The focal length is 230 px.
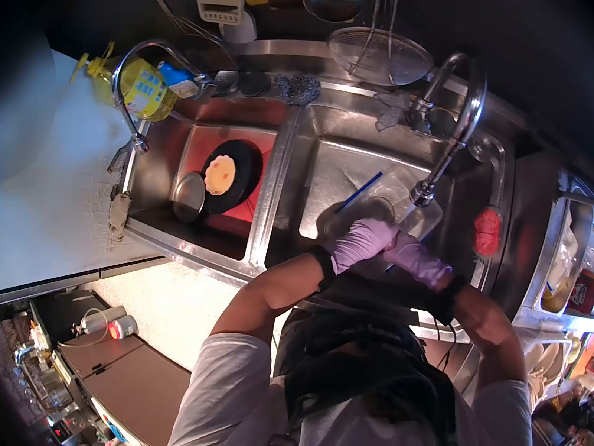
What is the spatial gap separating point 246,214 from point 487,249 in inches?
27.46

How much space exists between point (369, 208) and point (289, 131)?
350 millimetres

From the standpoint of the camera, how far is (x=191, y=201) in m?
0.806

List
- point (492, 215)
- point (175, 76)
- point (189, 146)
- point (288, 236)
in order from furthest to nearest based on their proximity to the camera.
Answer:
point (189, 146)
point (288, 236)
point (175, 76)
point (492, 215)

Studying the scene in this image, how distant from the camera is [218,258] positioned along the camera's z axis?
0.544 metres

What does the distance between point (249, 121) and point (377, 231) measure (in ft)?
2.044

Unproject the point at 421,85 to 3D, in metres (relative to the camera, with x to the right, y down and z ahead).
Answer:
(0.265, -0.308, 0.381)

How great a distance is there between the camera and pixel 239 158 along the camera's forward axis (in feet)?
2.390

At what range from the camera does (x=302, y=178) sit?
0.724 metres

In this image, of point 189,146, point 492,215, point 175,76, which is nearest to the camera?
point 492,215

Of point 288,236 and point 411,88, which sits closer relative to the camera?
point 411,88

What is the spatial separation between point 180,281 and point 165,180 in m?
0.931

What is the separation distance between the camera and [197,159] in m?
0.820

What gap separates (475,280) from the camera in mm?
413

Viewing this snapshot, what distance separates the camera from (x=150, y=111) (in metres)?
0.516

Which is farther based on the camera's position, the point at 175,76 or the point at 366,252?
the point at 175,76

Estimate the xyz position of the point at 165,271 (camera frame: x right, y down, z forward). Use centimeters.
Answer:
(-98.0, 34.5, 146.5)

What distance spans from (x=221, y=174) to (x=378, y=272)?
2.047ft

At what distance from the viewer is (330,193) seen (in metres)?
0.729

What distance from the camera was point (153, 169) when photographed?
30.22 inches

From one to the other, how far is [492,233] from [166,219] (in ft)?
3.494

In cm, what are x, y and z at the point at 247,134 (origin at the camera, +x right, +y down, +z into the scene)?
(-18.6, -32.4, 78.2)

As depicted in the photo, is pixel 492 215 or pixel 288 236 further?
pixel 288 236
